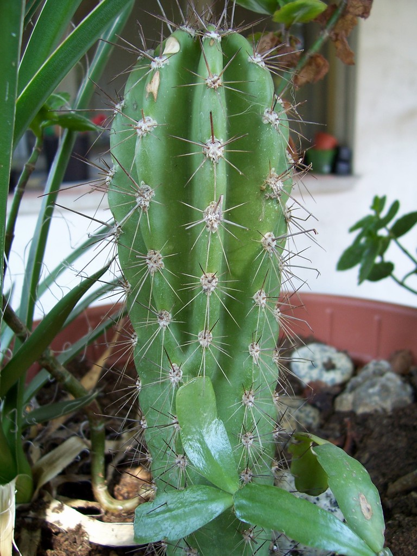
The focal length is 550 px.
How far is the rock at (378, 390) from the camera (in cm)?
56.0
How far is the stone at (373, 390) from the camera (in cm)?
56.0
